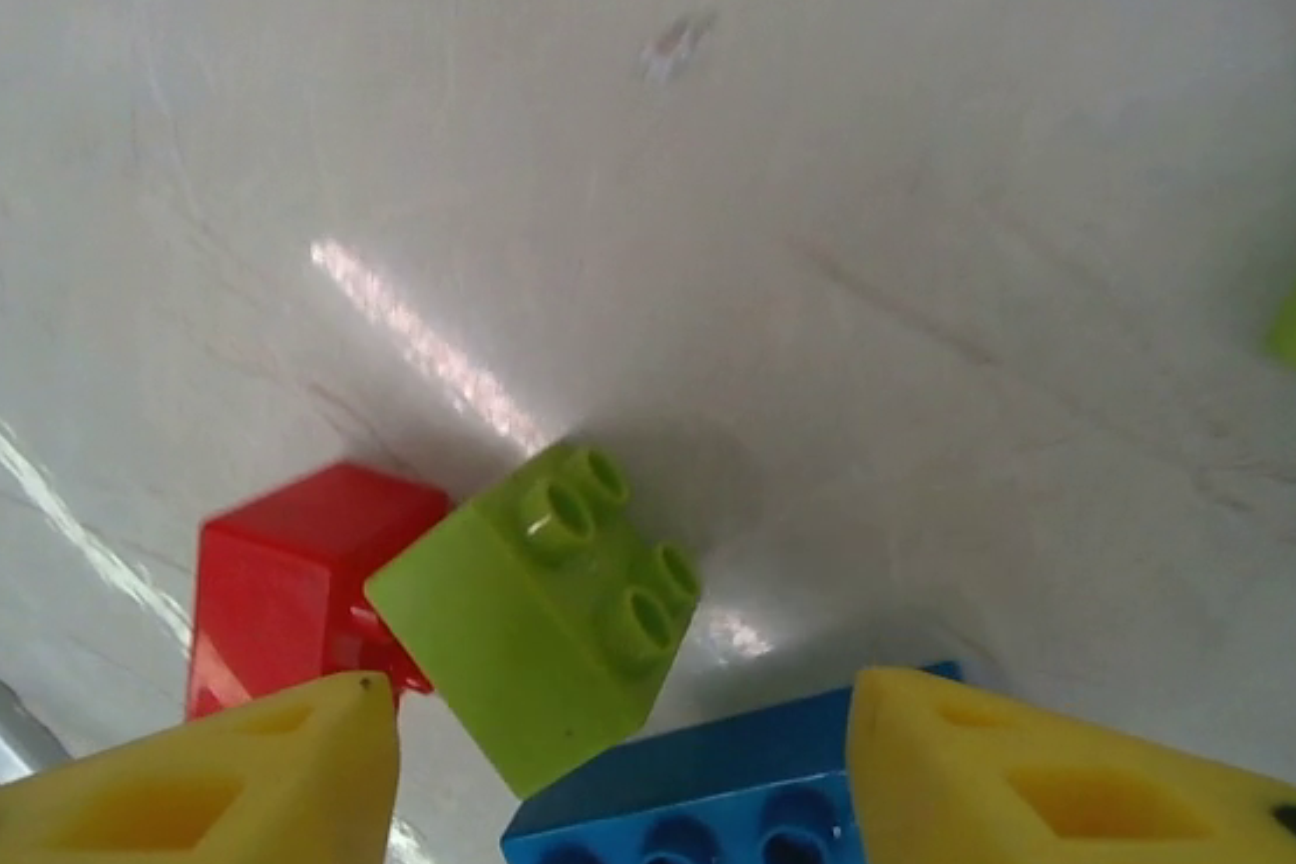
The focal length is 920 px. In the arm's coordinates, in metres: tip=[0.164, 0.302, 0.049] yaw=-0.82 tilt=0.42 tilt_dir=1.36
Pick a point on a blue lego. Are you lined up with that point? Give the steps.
Blue lego: pixel (687, 827)
Going straight down, the gripper lands at: (642, 678)
Offset right in the image ~ 0.004 m
Offset up in the image ~ -0.024 m
Image right, in the arm's axes = (cos(yaw), sin(yaw)) = (cos(-0.82), sin(-0.82)) = (0.682, -0.731)
Image up, in the arm's axes = (-sin(yaw), cos(yaw)) = (0.731, 0.682)
Move = offset right * image right + offset up * image up = 0.004 * (0.682, -0.731) + (-0.024) * (0.731, 0.682) = (-0.015, -0.019) m
Target = tip + move = (0.164, 0.302) + (-0.015, -0.019) = (0.149, 0.283) m
Length of the move = sqrt((-0.015)**2 + (-0.019)**2) = 0.024 m
Lined up (within 0.02 m)? 0.024 >= 0.02, so no
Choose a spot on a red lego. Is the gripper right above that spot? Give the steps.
Red lego: pixel (302, 582)
Going straight down, the gripper lands at: (642, 678)
Offset right in the image ~ -0.041 m
Offset up in the image ~ 0.009 m
Image right, in the arm's axes = (cos(yaw), sin(yaw)) = (cos(-0.82), sin(-0.82)) = (0.682, -0.731)
Image up, in the arm's axes = (-sin(yaw), cos(yaw)) = (0.731, 0.682)
Move = offset right * image right + offset up * image up = -0.041 * (0.682, -0.731) + 0.009 * (0.731, 0.682) = (-0.021, 0.036) m
Target = tip + move = (0.164, 0.302) + (-0.021, 0.036) = (0.143, 0.338) m
Length of the move = sqrt((-0.021)**2 + 0.036**2) = 0.042 m
Lined up (within 0.02 m)? 0.042 >= 0.02, so no
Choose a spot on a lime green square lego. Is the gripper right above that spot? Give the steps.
Lime green square lego: pixel (542, 610)
Going straight down, the gripper lands at: (642, 678)
Offset right in the image ~ -0.010 m
Offset up in the image ~ 0.008 m
Image right, in the arm's axes = (cos(yaw), sin(yaw)) = (cos(-0.82), sin(-0.82)) = (0.682, -0.731)
Image up, in the arm's axes = (-sin(yaw), cos(yaw)) = (0.731, 0.682)
Move = offset right * image right + offset up * image up = -0.010 * (0.682, -0.731) + 0.008 * (0.731, 0.682) = (-0.001, 0.013) m
Target = tip + move = (0.164, 0.302) + (-0.001, 0.013) = (0.163, 0.315) m
Length of the move = sqrt((-0.001)**2 + 0.013**2) = 0.013 m
Lined up (within 0.02 m)? 0.013 < 0.02, so yes
